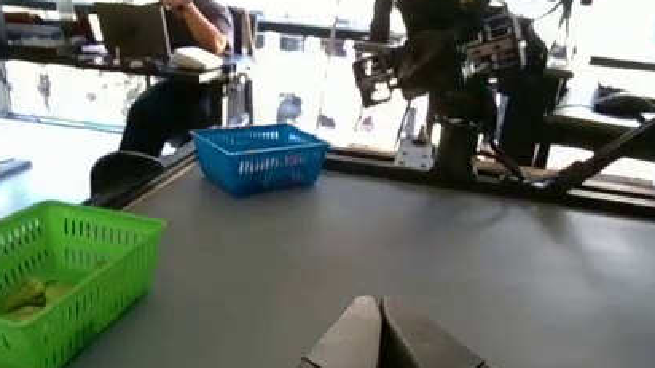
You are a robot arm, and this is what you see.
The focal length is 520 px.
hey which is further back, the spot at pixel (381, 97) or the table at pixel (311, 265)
The spot at pixel (381, 97).
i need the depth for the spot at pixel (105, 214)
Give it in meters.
Around 0.416m.
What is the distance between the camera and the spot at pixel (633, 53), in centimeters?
Around 277.6cm.
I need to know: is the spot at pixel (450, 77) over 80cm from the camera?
No.
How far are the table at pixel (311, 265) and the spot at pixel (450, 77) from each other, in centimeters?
Around 23.6cm.
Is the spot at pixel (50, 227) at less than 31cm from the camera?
No.
